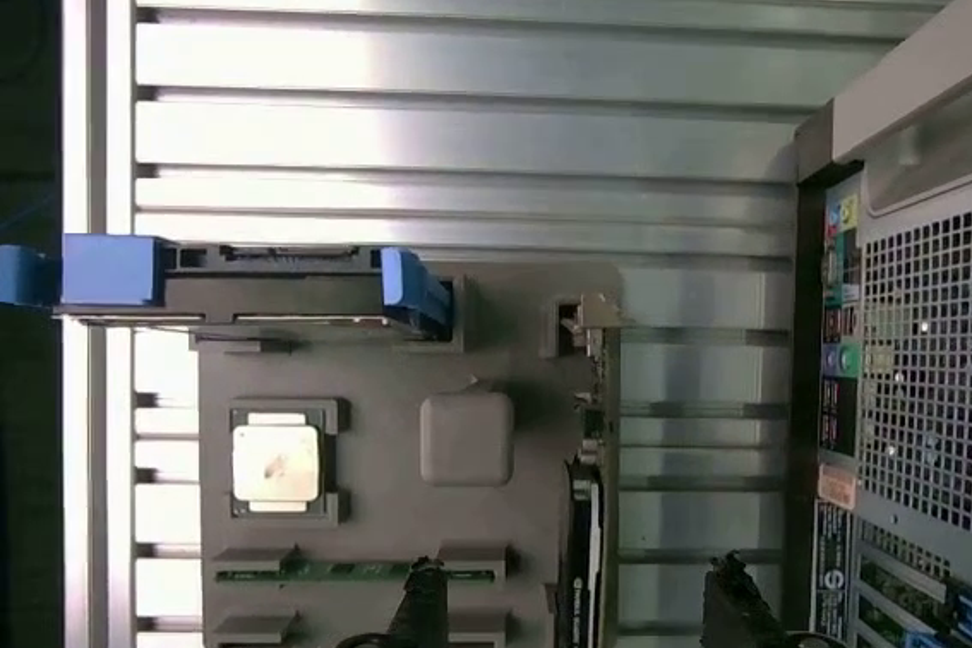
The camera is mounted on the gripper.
What's the grasp width for the blue clip at [112, 271]? Report lengths in m. A rough figure will do. Format: JSON -> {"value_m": 0.03}
what is distance of the blue clip at [112, 271] to the camera
Report lengths in m. A rough figure will do. Format: JSON -> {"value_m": 0.19}
